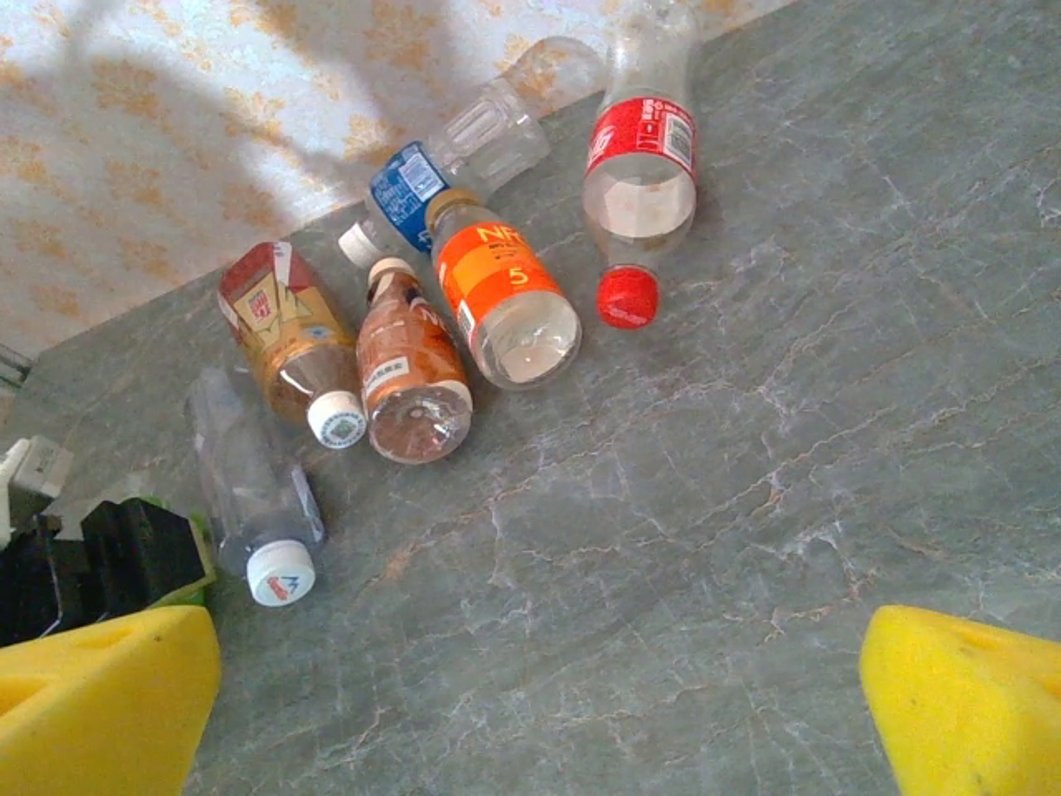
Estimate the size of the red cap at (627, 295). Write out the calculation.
Real span ~ 3.1 cm
Edges: (627, 266), (627, 329)
Span in pixels = 329 - 266 = 63 px
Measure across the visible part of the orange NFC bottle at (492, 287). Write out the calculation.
Real span ~ 5.4 cm
Edges: (455, 313), (537, 256)
Span in pixels = sqrt((537 - 455)**2 + (313 - 256)**2) = 100 px
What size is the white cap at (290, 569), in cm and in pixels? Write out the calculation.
Real span ~ 3.3 cm
Edges: (248, 583), (313, 562)
Span in pixels = sqrt((313 - 248)**2 + (583 - 562)**2) = 68 px
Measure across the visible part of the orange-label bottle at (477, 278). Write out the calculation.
Real span ~ 5.3 cm
Edges: (446, 295), (531, 250)
Span in pixels = sqrt((531 - 446)**2 + (295 - 250)**2) = 96 px
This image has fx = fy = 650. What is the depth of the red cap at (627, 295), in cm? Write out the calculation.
Depth = focal length * real span / span in pixels = 650 * 3.1 / 63 = 32.0 cm
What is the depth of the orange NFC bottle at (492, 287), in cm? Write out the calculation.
Depth = focal length * real span / span in pixels = 650 * 5.4 / 100 = 35.1 cm
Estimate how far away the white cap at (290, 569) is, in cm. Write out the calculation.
Depth = focal length * real span / span in pixels = 650 * 3.3 / 68 = 31.5 cm
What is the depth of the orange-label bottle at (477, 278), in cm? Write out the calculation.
Depth = focal length * real span / span in pixels = 650 * 5.3 / 96 = 35.9 cm
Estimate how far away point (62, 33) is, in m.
0.462
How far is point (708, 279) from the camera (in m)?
0.348
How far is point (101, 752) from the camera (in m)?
0.071
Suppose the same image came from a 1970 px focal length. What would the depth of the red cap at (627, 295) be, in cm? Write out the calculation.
Depth = focal length * real span / span in pixels = 1970 * 3.1 / 63 = 96.9 cm
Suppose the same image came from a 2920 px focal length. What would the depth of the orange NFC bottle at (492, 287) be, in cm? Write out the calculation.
Depth = focal length * real span / span in pixels = 2920 * 5.4 / 100 = 157.7 cm
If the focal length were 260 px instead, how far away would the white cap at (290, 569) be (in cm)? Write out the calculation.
Depth = focal length * real span / span in pixels = 260 * 3.3 / 68 = 12.6 cm
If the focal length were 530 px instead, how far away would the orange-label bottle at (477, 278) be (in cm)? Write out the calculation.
Depth = focal length * real span / span in pixels = 530 * 5.3 / 96 = 29.3 cm
